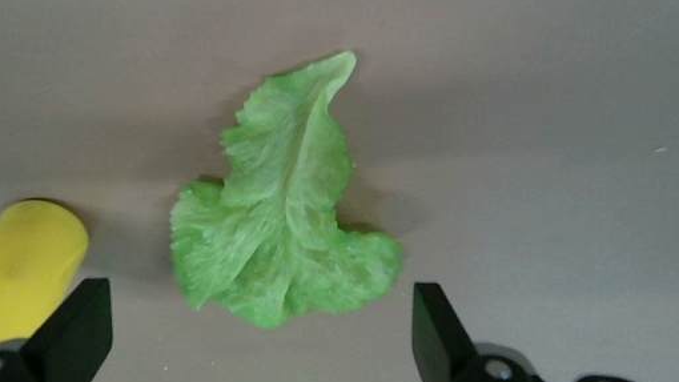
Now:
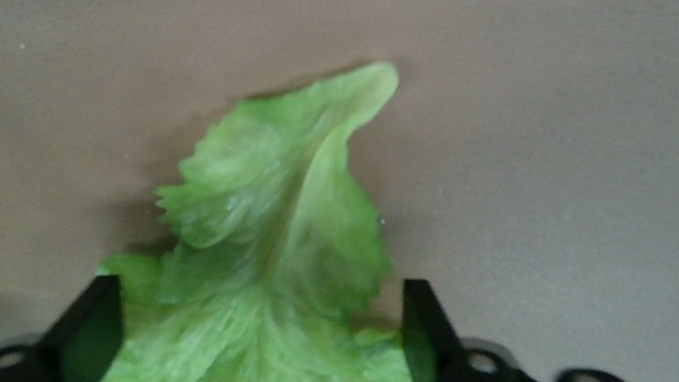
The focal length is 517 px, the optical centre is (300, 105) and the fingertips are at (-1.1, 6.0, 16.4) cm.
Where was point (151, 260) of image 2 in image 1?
[215, 185]
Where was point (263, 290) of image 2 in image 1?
[285, 200]
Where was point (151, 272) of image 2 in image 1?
[215, 191]
